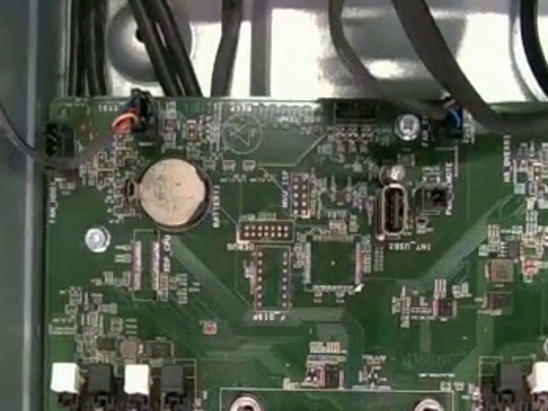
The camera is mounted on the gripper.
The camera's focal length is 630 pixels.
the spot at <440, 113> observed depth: 7 inches
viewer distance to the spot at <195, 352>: 7 inches
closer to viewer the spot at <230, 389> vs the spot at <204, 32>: The spot at <230, 389>
